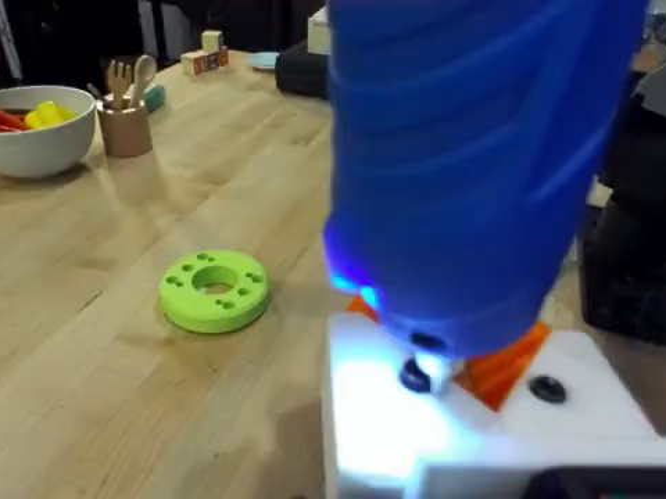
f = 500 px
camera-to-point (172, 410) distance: 12.9 inches
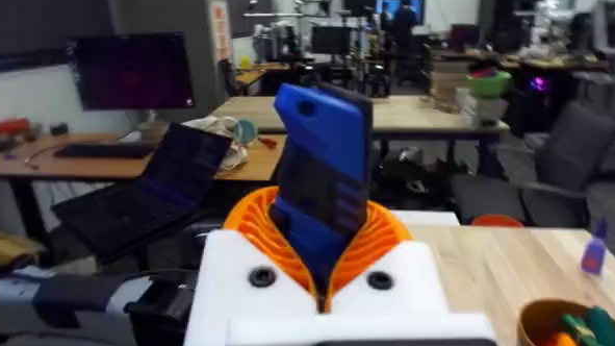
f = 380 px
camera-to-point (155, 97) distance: 70.2 inches
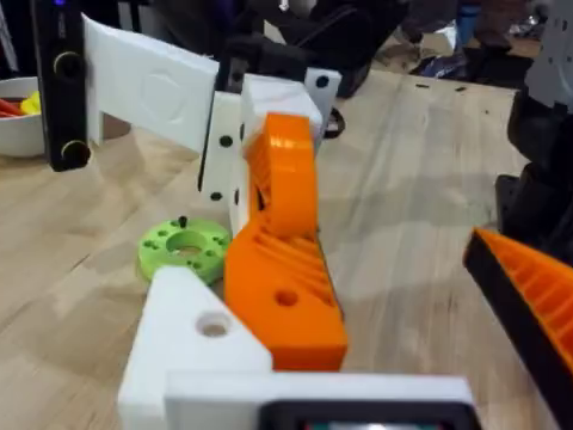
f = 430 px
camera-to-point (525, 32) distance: 70.8 inches
